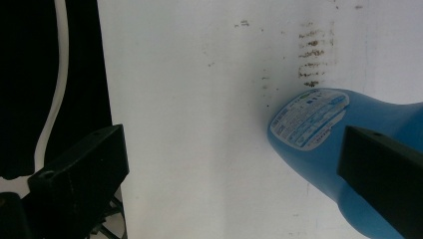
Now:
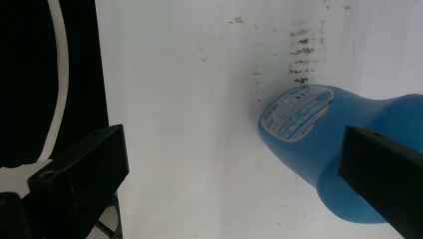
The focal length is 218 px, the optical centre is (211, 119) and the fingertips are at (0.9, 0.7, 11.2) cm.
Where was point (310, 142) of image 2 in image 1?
[327, 152]
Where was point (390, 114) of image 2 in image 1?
[420, 121]
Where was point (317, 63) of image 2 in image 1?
[328, 65]
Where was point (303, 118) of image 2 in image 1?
[317, 124]
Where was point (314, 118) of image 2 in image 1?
[329, 124]
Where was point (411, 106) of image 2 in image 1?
out of view
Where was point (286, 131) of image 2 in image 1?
[299, 139]
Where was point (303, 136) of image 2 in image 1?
[319, 145]
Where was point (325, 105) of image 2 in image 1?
[341, 110]
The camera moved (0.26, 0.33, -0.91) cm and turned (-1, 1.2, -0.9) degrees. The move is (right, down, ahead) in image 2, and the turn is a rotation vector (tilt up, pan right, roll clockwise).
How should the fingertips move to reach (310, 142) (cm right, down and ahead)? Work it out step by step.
Match in image 1: (327, 152)
Lens distortion: small
Corrected for the turn = (327, 152) rotated by (1, -1.2, 0.9) degrees = (320, 150)
Shift in x = 320 - 310 = 10 px
Pixels from centre = 320 - 211 = 109 px
Depth = (focal length × move right - pixels from centre × move ahead) / shift = (218 × 0.26 - 109 × (-0.91)) / 10 = (56.68 - (-99.19)) / 10 = 155.87 / 10 = 15.6 cm
Right of the camera = (x - centre x) × depth / focal length = (310 - 211) × 15.6 / 218 = 7.1 cm
Down from the camera = (y - centre y) × depth / focal length = (142 - 119) × 15.6 / 218 = 1.6 cm
From the fingertips = (right, down, depth) - fingertips = (7.1, 1.6, 15.6) - (0.9, 0.7, 11.2) = (6.2, 0.9, 4.4) cm
Between the fingers? no
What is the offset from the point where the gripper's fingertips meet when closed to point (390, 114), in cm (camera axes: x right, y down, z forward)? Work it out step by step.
Match in image 1: (420, 121)
Lens distortion: small
Corrected for the turn = (420, 121) rotated by (1, -1.2, 0.9) degrees = (411, 120)
Shift in x = 411 - 390 = 21 px
Pixels from centre = 411 - 211 = 200 px
Depth = (focal length × move right - pixels from centre × move ahead) / shift = (218 × 0.26 - 200 × (-0.91)) / 21 = (56.68 - (-182)) / 21 = 238.68 / 21 = 11.4 cm
Right of the camera = (x - centre x) × depth / focal length = (390 - 211) × 11.4 / 218 = 9.4 cm
Down from the camera = (y - centre y) × depth / focal length = (114 - 119) × 11.4 / 218 = -0.3 cm
From the fingertips = (right, down, depth) - fingertips = (9.4, -0.3, 11.4) - (0.9, 0.7, 11.2) = (8.5, -1.0, 0.2) cm
Between the fingers? no
